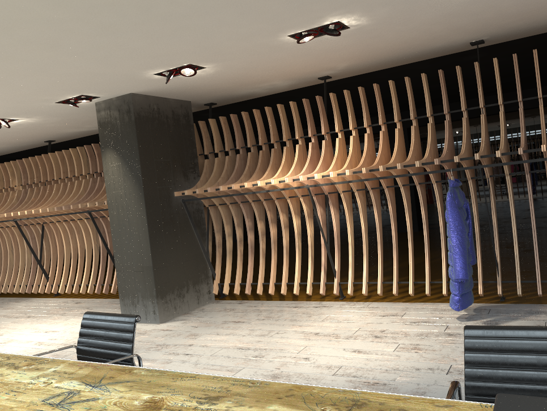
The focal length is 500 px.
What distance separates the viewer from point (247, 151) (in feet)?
47.1

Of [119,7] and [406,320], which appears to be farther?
[406,320]

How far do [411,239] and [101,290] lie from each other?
5.84 metres

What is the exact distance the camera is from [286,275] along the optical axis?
6.55 meters

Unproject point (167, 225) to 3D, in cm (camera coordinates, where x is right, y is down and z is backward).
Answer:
(-133, 24, -631)

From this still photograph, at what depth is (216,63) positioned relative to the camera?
5.09 m

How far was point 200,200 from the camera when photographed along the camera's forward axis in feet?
22.7

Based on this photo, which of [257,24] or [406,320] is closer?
[257,24]

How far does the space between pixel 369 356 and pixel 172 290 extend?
2.99 m

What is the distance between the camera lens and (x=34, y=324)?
686cm

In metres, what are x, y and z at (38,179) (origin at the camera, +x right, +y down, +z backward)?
(-4.23, -0.48, -9.07)

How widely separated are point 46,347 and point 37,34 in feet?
11.5

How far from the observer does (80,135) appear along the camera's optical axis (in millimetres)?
8903

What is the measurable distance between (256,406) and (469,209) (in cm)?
400

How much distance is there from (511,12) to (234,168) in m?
3.88

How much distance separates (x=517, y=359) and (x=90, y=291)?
7.62 meters

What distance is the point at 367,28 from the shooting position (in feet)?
14.7

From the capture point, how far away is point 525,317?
4.66m

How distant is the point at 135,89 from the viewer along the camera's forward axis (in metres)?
5.83

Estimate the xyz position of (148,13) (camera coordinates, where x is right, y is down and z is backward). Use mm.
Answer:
(-877, -1345, -3511)

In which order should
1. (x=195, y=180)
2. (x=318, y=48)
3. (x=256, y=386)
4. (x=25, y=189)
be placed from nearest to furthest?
1. (x=256, y=386)
2. (x=318, y=48)
3. (x=195, y=180)
4. (x=25, y=189)

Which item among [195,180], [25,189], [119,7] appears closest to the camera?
[119,7]

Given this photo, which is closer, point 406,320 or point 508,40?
point 406,320
